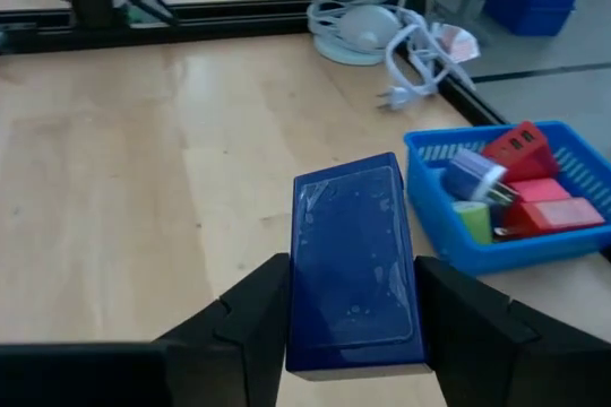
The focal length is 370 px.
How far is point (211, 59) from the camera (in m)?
0.444
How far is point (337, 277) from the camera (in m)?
0.096
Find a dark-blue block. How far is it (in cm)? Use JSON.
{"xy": [354, 305], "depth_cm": 9.1}
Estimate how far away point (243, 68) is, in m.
0.437
